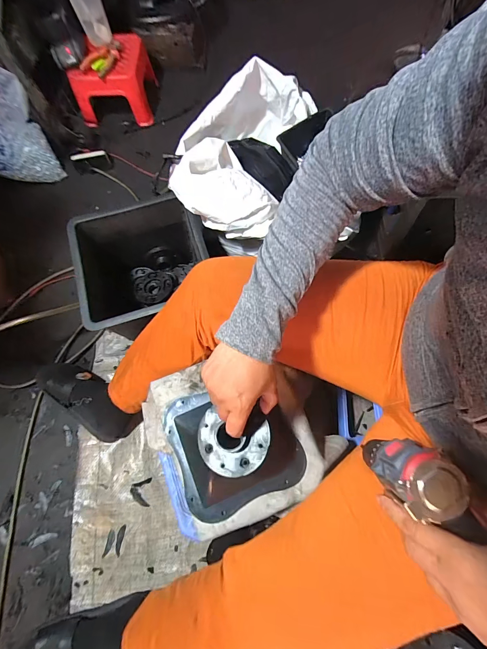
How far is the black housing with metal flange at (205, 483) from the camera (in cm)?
43.2
